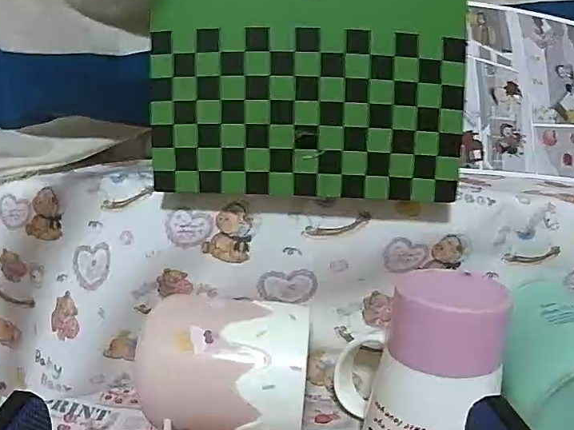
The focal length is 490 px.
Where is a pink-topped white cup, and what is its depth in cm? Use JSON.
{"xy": [445, 339], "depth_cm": 21.8}
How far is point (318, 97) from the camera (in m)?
0.250
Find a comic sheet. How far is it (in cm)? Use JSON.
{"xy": [547, 82], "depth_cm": 35.5}
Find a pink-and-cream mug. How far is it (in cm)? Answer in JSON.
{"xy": [218, 368], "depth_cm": 24.8}
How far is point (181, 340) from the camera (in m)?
0.255
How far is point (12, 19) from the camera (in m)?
0.287
